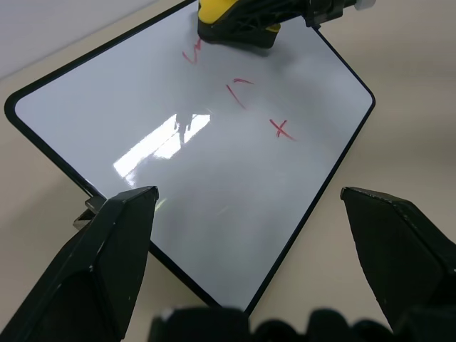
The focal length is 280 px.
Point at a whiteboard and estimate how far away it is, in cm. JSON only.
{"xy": [239, 133], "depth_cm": 20.5}
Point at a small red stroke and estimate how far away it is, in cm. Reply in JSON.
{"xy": [279, 127], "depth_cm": 22.4}
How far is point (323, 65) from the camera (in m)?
0.28
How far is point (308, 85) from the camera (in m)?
0.26
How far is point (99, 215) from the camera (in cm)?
7.1
